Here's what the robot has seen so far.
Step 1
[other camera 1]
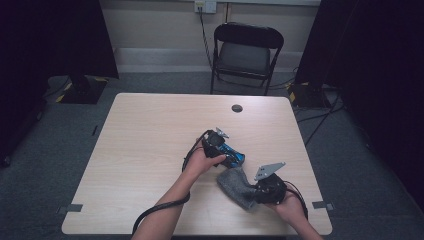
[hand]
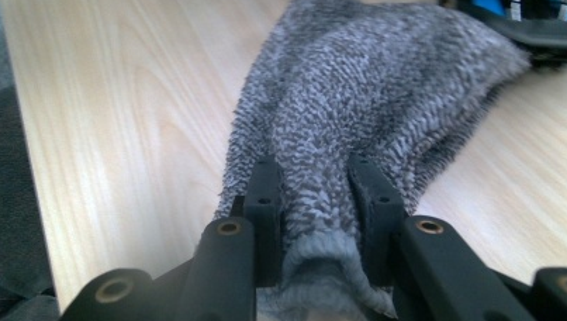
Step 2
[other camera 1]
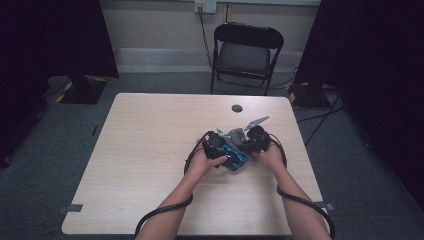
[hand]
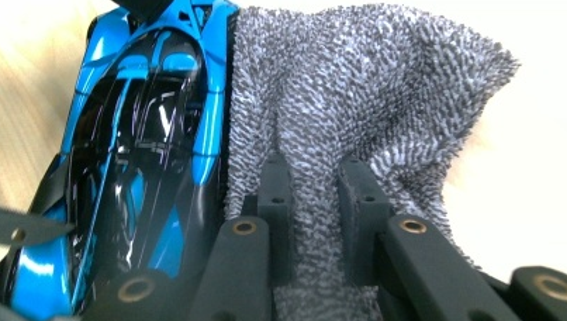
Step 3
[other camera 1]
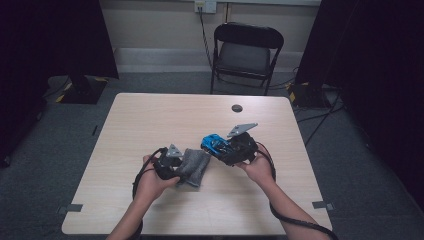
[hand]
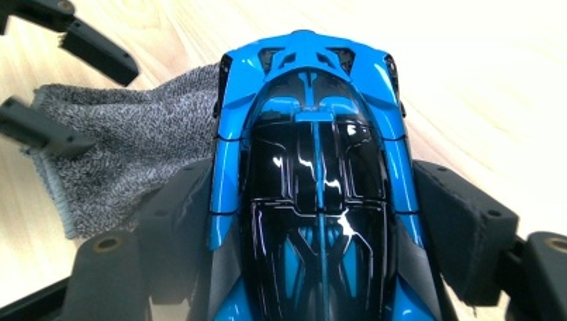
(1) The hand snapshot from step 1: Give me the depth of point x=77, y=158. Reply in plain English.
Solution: The camera sees point x=77, y=158 at a depth of 0.160 meters.
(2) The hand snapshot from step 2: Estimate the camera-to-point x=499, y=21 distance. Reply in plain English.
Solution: Measured from the camera, point x=499, y=21 is 0.143 meters away.
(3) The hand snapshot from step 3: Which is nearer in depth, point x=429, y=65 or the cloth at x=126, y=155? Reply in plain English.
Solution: Of point x=429, y=65 and the cloth at x=126, y=155, the shallower in depth is the cloth at x=126, y=155.
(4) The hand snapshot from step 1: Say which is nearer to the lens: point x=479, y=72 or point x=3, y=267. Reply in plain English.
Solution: Between point x=479, y=72 and point x=3, y=267, the one closer to the camera is point x=479, y=72.
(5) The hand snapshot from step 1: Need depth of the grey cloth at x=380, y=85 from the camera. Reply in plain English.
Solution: The camera is separated from the grey cloth at x=380, y=85 by 0.103 meters.
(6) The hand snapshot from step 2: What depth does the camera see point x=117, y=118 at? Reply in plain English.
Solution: The range from the camera to point x=117, y=118 is 0.099 meters.
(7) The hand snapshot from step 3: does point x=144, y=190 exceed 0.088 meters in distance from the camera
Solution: Yes.
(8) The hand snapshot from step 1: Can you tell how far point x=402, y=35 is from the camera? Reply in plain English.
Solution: Point x=402, y=35 lies at roughly 0.111 meters from the camera.
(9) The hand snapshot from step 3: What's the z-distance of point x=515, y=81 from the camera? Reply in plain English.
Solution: Point x=515, y=81 has a depth from the camera of 0.238 meters.
